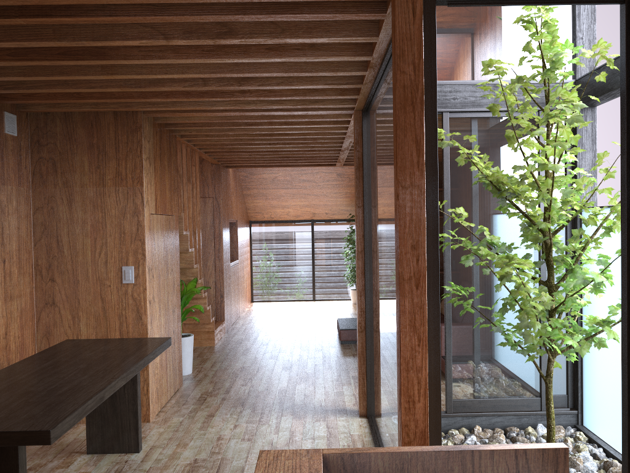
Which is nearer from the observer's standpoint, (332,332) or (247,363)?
(247,363)

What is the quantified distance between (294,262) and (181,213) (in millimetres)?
5425

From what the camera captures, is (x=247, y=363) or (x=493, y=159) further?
(x=247, y=363)

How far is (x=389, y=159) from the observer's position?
2.79 meters

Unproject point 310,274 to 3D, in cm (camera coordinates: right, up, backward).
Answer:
(-26, -68, -1046)

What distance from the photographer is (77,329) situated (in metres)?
4.05

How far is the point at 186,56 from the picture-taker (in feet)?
9.00

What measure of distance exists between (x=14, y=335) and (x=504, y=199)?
3.36m

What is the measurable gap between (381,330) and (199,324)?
3.84 metres

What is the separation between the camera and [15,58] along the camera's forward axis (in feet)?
8.96

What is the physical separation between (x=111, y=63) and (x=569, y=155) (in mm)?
2618

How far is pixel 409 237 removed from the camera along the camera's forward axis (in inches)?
78.3

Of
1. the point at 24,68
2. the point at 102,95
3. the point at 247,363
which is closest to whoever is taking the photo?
the point at 24,68

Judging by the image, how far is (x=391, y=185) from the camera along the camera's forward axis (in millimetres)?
2745

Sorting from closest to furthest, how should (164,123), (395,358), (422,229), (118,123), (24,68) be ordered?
1. (422,229)
2. (395,358)
3. (24,68)
4. (118,123)
5. (164,123)

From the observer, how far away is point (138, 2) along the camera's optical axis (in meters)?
2.04

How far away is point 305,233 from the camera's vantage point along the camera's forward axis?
411 inches

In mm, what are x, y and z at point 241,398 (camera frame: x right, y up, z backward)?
(-695, -1340, -4599)

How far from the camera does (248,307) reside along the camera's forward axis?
9.84 metres

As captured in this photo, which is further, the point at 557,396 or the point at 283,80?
the point at 557,396

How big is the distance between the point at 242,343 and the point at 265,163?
7.91ft

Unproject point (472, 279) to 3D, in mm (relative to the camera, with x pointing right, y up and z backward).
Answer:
(1125, -299, -4124)

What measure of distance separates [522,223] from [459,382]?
139 centimetres
